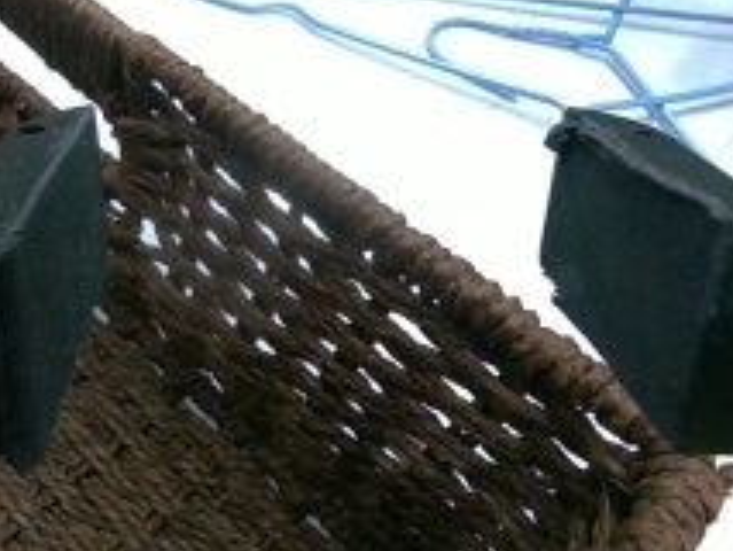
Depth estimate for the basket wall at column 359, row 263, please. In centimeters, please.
15.4

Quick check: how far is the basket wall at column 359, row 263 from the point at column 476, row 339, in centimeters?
2.8

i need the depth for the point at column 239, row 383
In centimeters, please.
21.1

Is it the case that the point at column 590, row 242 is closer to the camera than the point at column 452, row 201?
yes

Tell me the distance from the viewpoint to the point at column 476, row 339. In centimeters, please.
14.5

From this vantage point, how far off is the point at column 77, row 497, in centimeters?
21.0

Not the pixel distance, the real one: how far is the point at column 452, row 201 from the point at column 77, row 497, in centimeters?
18.8

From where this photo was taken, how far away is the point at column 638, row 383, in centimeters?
9.6

